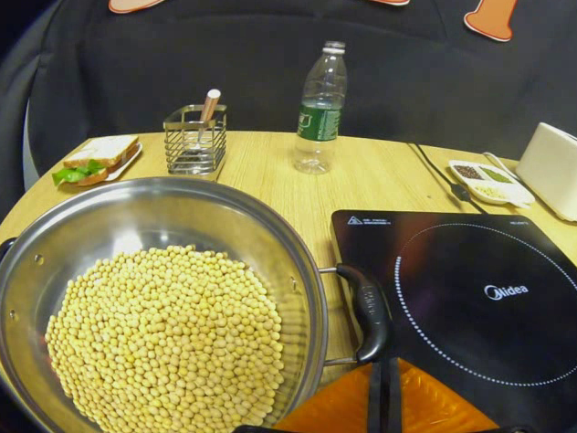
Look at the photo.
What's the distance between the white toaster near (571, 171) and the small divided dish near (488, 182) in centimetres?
16.9 centimeters
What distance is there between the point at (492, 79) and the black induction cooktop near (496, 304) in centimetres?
71.1 centimeters
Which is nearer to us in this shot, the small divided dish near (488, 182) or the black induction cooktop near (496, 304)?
The black induction cooktop
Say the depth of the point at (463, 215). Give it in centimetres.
27.8 centimeters
